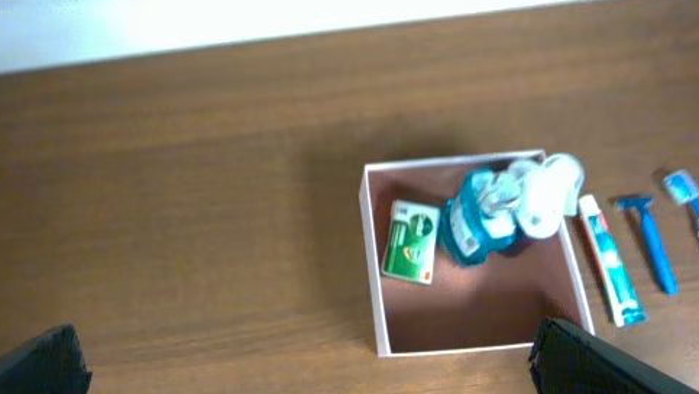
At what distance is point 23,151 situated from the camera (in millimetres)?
594

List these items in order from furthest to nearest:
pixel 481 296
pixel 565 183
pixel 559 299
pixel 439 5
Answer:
pixel 439 5 > pixel 481 296 > pixel 559 299 > pixel 565 183

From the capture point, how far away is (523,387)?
52.0 cm

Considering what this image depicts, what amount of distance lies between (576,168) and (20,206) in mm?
636

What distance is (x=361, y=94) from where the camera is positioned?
0.635 metres

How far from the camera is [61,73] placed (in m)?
0.636

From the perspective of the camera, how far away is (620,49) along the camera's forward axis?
66.9 centimetres

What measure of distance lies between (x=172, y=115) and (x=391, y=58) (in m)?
0.311

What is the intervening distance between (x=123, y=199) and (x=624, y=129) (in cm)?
64.9

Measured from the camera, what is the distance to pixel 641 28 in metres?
0.682

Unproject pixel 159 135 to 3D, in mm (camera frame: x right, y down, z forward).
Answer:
(-253, -82, 607)

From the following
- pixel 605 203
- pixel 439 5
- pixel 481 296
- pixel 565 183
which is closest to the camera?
pixel 565 183

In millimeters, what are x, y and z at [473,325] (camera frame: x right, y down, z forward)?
(137, 142, 537)

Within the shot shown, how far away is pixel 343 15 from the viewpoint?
2.131 feet

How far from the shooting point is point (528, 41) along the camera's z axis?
0.671 meters

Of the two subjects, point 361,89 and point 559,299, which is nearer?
point 559,299

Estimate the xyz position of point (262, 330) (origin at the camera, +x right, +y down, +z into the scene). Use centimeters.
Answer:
(-9.9, 15.1, 53.0)

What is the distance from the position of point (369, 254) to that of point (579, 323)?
0.700 ft

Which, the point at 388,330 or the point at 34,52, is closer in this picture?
the point at 388,330

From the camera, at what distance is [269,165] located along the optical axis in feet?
1.957

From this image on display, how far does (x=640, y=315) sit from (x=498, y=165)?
23.1 centimetres

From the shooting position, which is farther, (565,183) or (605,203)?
(605,203)

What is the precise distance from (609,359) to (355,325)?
1.553ft
